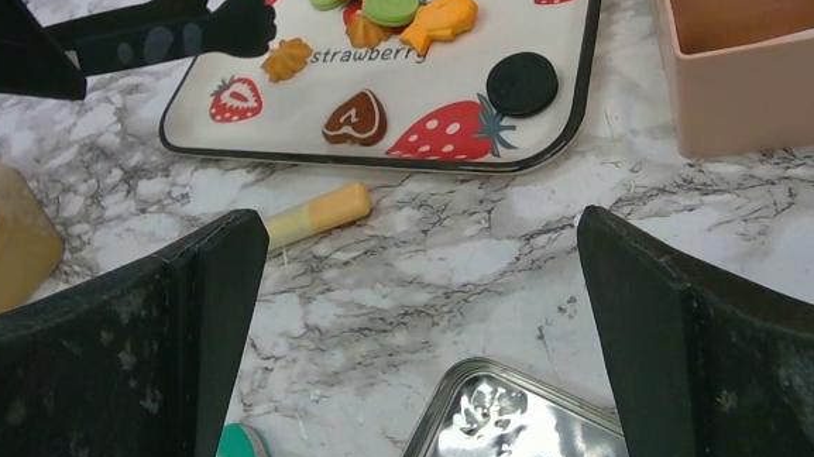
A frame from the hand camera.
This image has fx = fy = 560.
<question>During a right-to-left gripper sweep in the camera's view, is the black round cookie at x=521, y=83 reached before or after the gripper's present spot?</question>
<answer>Before.</answer>
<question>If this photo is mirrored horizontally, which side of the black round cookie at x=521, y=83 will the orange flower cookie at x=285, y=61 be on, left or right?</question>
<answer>Right.</answer>
